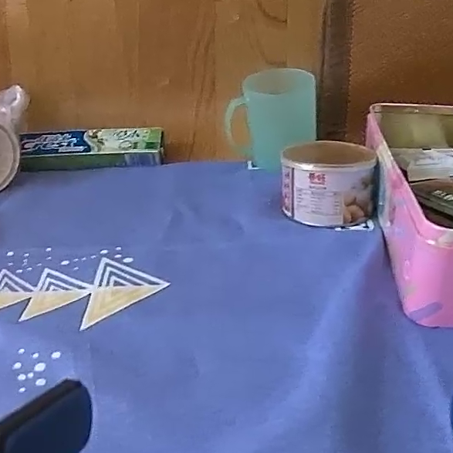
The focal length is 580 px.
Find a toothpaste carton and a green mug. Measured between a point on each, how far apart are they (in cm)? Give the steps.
Toothpaste carton: pixel (99, 147), depth ≈ 60.2 cm
Green mug: pixel (279, 98), depth ≈ 56.7 cm
Difference across the image ≈ 20.1 cm
Depth difference = 60.2 - 56.7 = 3.5 cm
Distance = √(difference across the image² + depth difference²) = √(20.1² + 3.5²) = 20.4 cm
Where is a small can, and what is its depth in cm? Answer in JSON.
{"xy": [326, 178], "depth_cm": 44.7}
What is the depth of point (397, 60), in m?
0.624
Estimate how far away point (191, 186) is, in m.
0.551
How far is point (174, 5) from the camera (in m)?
0.603
